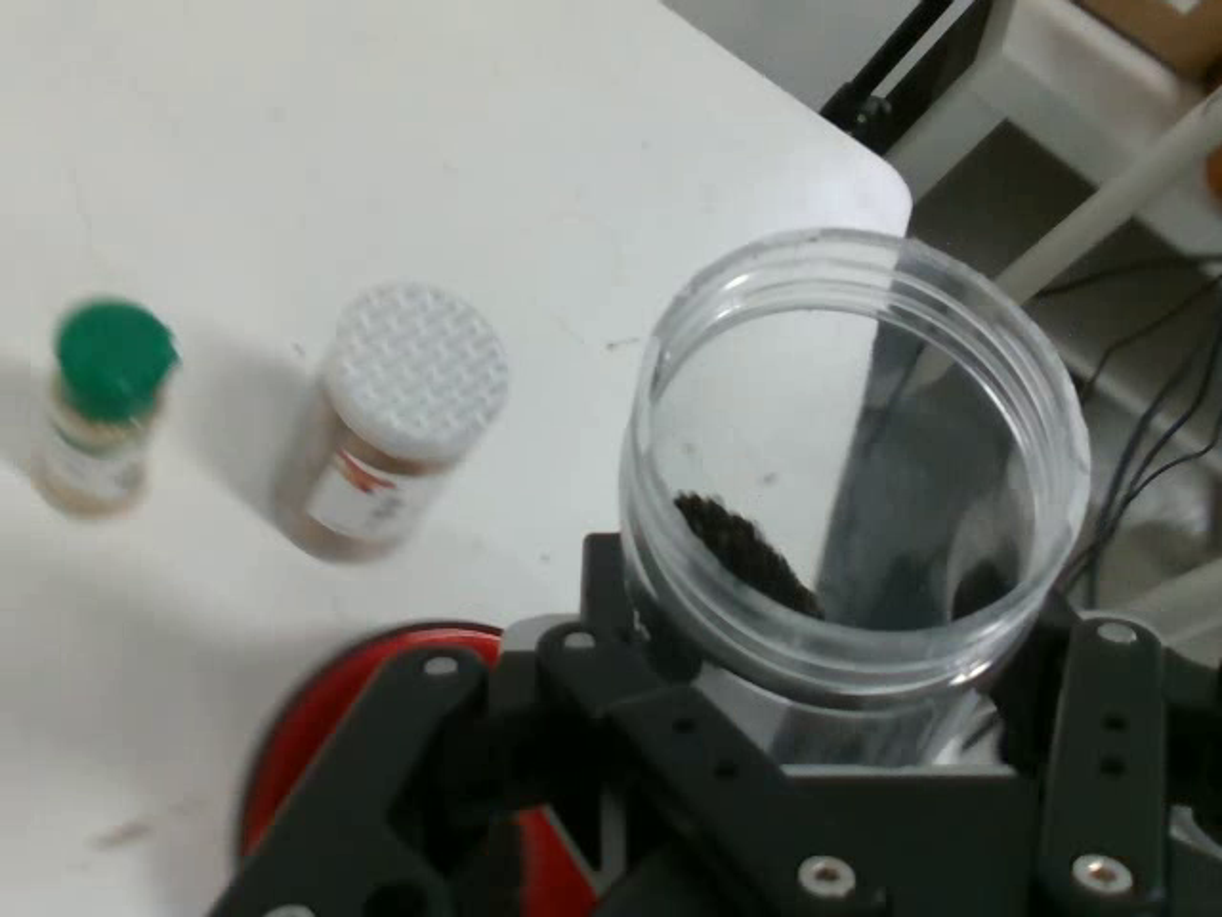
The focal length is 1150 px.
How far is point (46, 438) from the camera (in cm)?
41.5
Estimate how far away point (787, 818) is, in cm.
10.2
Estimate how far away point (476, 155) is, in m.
0.614
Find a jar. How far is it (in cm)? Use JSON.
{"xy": [413, 386], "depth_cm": 39.8}
